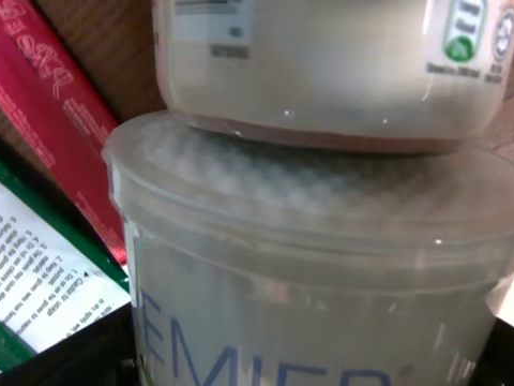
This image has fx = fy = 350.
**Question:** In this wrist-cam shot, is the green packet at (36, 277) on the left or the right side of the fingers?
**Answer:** left

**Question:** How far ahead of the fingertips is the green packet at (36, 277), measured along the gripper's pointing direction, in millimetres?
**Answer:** 33 millimetres

